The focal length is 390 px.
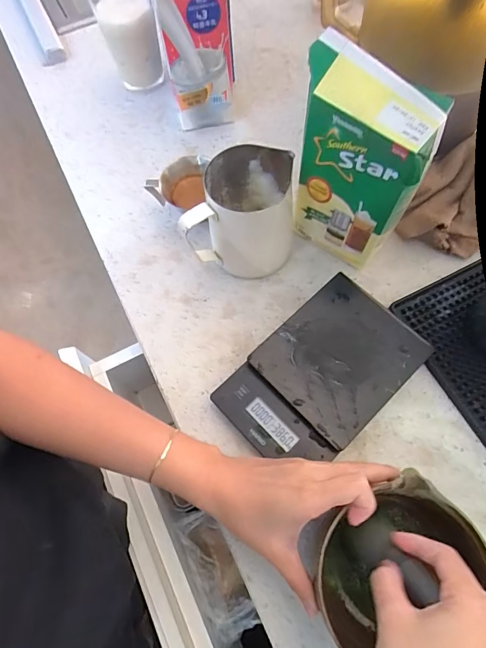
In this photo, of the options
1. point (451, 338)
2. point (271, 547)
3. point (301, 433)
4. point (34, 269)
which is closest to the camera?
point (271, 547)

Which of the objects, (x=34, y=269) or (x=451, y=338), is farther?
(x=34, y=269)

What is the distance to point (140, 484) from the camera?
43.3 cm

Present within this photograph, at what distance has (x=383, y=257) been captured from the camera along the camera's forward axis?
17.27 inches

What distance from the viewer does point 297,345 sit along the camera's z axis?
1.232ft

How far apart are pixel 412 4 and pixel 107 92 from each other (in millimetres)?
391

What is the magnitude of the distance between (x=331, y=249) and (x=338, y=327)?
101 millimetres

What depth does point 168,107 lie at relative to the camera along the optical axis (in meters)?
0.54

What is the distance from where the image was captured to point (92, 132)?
52.3 cm

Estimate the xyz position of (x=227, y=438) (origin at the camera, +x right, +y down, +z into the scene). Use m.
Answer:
(-0.015, 0.111, 0.377)

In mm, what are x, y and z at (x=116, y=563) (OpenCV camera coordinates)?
(-89, 169, 274)

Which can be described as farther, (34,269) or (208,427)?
(34,269)

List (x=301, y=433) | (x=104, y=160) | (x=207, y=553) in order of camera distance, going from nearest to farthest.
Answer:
(x=301, y=433) → (x=207, y=553) → (x=104, y=160)

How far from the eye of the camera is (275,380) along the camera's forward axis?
365mm

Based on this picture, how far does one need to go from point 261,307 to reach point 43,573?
0.952 ft

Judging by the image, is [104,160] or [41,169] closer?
[104,160]

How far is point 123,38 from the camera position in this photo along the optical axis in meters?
0.50

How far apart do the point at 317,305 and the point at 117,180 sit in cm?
30.0

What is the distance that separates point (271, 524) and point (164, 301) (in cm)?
25.1

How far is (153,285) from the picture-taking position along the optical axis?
17.22 inches

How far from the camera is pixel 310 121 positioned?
1.086 feet

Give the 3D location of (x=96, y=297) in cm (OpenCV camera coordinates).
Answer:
(-49.1, -9.0, 130.4)

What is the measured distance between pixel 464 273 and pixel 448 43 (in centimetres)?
28.8
